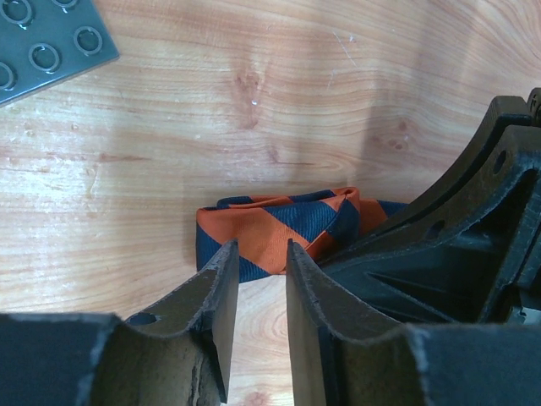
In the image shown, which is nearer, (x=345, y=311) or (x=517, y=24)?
(x=345, y=311)

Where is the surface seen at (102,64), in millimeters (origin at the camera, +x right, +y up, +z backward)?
(-65, 54, -141)

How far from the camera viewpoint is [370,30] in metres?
0.184

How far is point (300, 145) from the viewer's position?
0.184 m

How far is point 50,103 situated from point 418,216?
15.6cm

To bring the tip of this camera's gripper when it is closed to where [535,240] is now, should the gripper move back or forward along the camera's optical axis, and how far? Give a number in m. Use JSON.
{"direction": "back", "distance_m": 0.038}

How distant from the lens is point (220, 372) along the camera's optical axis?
0.092m

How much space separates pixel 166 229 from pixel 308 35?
0.370 feet

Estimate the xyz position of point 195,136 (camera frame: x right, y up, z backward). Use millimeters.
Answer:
(-34, 30, -164)

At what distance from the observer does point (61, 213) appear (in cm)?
15.1

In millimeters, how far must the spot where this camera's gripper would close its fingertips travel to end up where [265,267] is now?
25

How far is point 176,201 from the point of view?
6.59 inches

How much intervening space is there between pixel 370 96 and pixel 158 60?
10.7 centimetres

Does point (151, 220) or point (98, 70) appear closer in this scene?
point (98, 70)

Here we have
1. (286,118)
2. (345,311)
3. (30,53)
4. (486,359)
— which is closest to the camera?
(486,359)

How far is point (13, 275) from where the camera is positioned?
0.489ft

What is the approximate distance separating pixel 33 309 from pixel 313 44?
0.174m

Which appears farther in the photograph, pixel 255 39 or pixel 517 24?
pixel 517 24

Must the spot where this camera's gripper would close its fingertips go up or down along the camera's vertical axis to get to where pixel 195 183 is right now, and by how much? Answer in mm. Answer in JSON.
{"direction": "up", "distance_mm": 28}

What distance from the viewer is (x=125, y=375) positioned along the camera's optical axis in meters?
0.037

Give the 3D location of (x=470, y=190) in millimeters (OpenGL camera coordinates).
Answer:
(68, 4, -125)

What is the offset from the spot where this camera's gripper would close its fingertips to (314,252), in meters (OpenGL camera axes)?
(0.024, -0.005, -0.030)

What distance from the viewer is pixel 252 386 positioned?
0.682ft

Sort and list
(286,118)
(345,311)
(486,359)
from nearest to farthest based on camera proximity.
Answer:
1. (486,359)
2. (345,311)
3. (286,118)

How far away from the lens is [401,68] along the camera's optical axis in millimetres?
196

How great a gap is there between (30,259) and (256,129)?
0.371 ft

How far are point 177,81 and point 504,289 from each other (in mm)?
148
